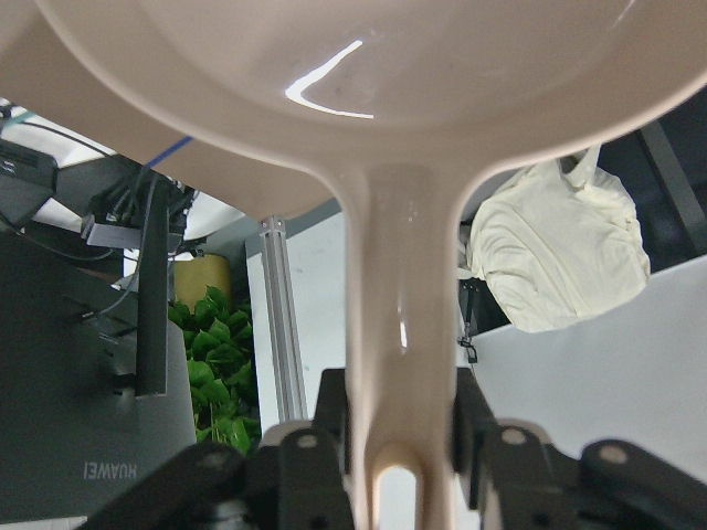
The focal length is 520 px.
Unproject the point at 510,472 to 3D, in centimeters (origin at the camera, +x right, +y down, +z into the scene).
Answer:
(2.6, 3.7, 9.2)

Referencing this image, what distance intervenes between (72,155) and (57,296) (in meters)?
0.204

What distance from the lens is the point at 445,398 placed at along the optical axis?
0.140 m

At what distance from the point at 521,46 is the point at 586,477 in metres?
0.151

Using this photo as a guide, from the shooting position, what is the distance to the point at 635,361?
1537 mm

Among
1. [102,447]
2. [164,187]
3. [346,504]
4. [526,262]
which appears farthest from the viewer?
[526,262]

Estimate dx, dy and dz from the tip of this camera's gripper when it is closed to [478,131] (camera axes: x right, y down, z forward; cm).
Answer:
(3.1, -8.6, 2.7)

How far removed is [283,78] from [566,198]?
4.850 ft

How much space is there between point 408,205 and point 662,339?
5.348 ft

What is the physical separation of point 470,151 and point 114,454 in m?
0.664

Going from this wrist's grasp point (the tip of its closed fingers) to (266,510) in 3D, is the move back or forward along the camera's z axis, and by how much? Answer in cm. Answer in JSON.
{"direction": "back", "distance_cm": 5.7}

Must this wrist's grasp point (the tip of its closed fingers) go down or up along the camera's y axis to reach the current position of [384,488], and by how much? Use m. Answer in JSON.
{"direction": "down", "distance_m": 0.023}

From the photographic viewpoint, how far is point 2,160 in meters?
0.662

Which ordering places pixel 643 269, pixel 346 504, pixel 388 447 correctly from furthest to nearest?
pixel 643 269 > pixel 388 447 > pixel 346 504

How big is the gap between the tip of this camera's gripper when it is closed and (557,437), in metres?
1.646

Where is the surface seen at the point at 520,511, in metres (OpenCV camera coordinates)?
(0.024, 0.038, 0.078)

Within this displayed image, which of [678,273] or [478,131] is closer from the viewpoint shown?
[478,131]

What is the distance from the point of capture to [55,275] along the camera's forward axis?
669 mm

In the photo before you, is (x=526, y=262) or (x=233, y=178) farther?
(x=526, y=262)

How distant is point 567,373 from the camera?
1654 millimetres

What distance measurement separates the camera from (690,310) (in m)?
1.489

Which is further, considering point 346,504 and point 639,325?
point 639,325

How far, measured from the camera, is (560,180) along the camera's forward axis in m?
1.513

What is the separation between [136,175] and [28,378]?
0.327 meters

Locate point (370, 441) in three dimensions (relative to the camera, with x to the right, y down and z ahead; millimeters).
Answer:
(2, 49, 142)

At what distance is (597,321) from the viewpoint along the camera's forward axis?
1656 millimetres

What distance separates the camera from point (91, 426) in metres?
0.636
